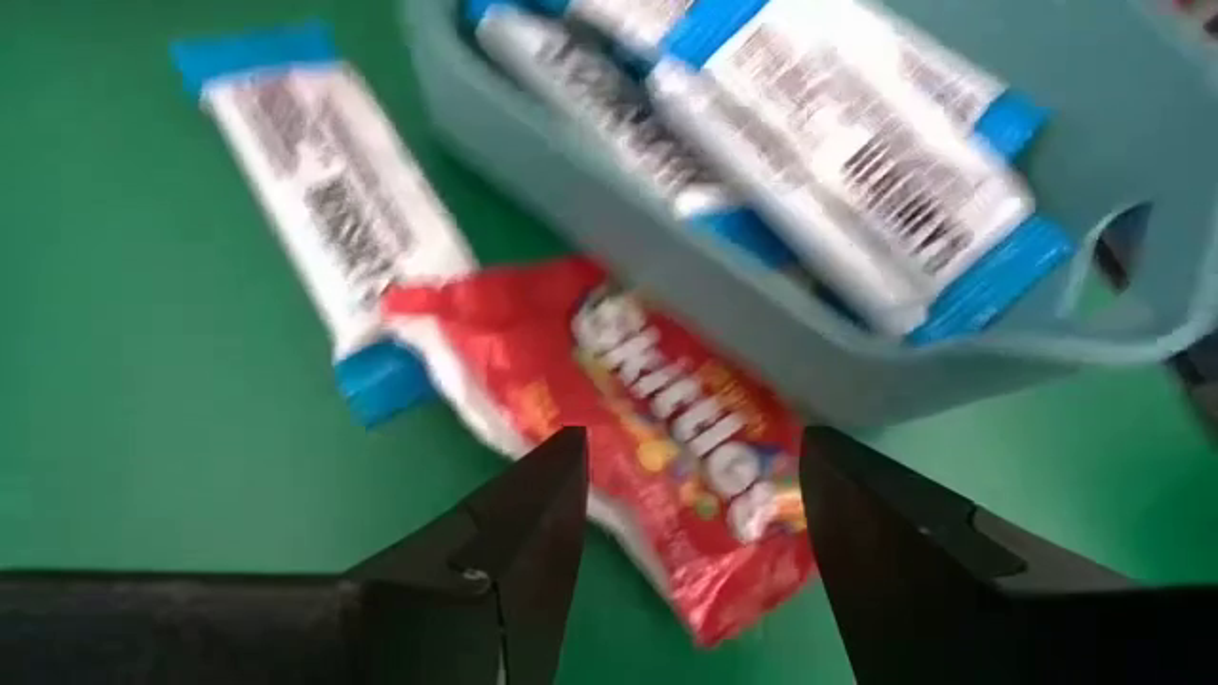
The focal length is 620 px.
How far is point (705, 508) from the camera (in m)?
0.109
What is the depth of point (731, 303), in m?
0.107
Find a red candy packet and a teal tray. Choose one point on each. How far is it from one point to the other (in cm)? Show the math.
Red candy packet: at (552, 351), depth ≈ 11.8 cm
Teal tray: at (1106, 58), depth ≈ 11.2 cm
Gap across the image ≈ 11.6 cm
Depth gap = 11.8 - 11.2 = 0.6 cm
Straight-line distance = √(gap across the image² + depth gap²) = √(11.6² + 0.6²) = 11.6 cm
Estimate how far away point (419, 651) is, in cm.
4.4
